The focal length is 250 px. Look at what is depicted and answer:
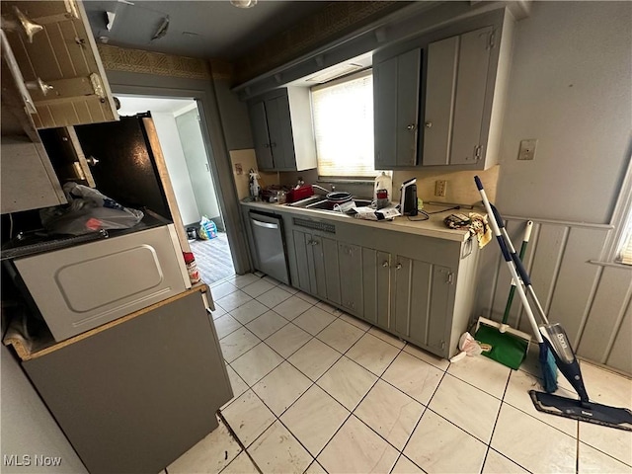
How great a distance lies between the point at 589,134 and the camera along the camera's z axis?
1.36 meters

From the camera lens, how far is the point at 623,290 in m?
1.43

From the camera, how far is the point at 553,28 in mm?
1336

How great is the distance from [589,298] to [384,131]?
5.49ft

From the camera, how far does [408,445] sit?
1.30 metres

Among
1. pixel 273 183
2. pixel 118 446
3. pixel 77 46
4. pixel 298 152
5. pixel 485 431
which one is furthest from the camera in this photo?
pixel 273 183

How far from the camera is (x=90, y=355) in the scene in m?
0.98

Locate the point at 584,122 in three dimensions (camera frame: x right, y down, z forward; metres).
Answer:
(1.47, -0.62, 1.36)

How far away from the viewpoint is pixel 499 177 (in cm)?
168

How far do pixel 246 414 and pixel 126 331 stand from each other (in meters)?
0.92

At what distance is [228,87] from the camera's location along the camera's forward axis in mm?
2719

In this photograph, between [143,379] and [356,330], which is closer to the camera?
[143,379]

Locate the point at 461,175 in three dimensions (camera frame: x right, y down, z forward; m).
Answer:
(1.06, -0.45, 1.81)

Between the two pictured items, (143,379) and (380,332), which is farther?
(380,332)

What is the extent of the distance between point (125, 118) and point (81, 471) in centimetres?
152

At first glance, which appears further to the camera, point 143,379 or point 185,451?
point 185,451

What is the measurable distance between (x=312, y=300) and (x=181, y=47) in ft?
8.69

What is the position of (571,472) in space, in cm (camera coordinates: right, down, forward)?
(118, 109, 115)

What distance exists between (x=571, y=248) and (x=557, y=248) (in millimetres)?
61

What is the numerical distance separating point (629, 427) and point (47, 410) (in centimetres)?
266

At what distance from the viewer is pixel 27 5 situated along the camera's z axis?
2.16ft

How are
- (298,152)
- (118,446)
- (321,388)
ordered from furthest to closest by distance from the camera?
(298,152), (321,388), (118,446)

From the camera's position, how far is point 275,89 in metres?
2.46
